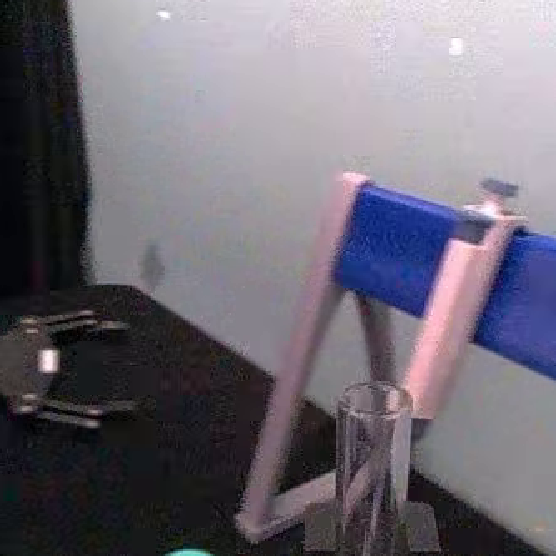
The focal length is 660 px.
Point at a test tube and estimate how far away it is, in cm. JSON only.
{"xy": [378, 398], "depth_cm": 14.0}
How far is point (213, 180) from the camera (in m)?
0.759
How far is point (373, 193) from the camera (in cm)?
43.1
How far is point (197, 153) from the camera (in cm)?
77.4
